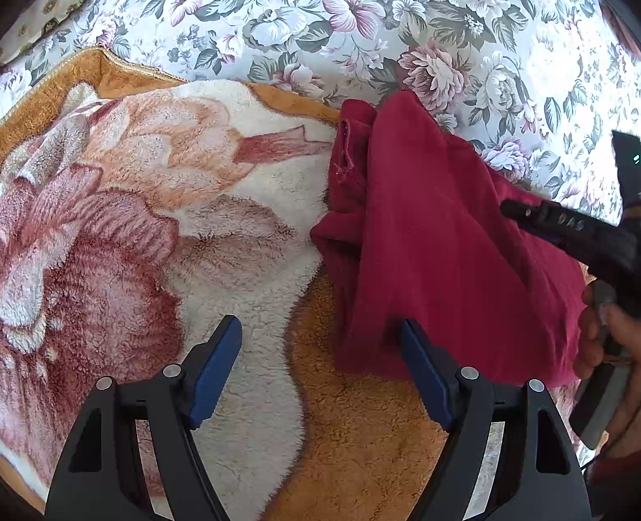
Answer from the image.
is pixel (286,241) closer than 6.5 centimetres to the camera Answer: nope
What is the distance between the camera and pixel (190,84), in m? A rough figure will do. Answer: 0.18 metres
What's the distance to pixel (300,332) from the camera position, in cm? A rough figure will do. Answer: 13 centimetres
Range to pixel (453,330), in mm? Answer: 131 millimetres
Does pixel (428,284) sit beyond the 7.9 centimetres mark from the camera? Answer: yep
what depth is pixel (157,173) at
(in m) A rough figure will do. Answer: 0.14 metres
